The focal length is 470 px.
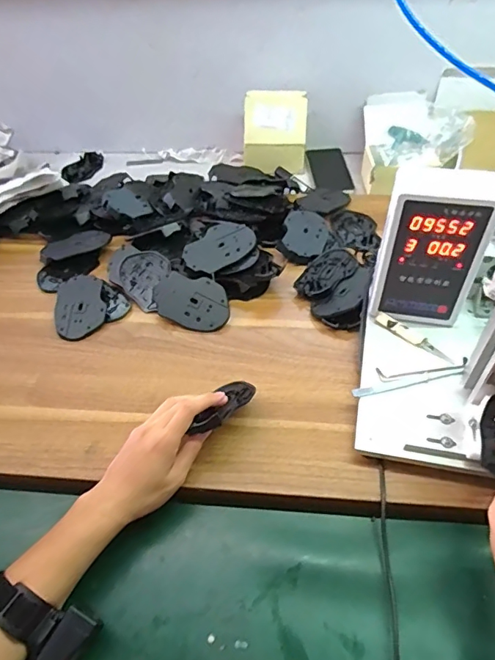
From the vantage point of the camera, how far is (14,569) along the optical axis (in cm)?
41.1

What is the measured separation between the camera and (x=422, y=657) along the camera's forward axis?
1.336 ft

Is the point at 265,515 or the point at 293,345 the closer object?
the point at 265,515

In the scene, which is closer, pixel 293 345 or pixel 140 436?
pixel 140 436

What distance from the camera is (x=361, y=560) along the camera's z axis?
18.23 inches

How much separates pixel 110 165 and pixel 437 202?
784 mm

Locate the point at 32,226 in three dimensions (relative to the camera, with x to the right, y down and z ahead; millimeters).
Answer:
(-367, -175, 804)

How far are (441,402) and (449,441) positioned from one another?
2.08 inches

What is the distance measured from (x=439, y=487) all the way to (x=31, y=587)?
16.14 inches

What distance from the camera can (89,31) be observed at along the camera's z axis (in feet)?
4.12

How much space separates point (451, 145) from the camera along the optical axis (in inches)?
35.73

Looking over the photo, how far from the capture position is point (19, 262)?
0.76 meters

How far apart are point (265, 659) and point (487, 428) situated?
0.30 metres

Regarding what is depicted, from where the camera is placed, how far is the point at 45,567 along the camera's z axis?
0.41 meters

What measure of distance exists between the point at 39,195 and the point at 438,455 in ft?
2.52

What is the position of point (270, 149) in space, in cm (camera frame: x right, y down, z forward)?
(4.5, -36.5, 99.3)

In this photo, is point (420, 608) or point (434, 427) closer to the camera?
point (420, 608)

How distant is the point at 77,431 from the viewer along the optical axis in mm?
546

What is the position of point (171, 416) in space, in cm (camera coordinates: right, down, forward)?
(-7.7, 8.9, 47.0)

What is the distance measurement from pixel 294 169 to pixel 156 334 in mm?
541

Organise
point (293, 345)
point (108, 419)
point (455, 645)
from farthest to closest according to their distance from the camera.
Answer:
1. point (293, 345)
2. point (108, 419)
3. point (455, 645)

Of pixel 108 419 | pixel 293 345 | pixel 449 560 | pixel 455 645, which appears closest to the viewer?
pixel 455 645

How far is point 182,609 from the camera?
43.4cm
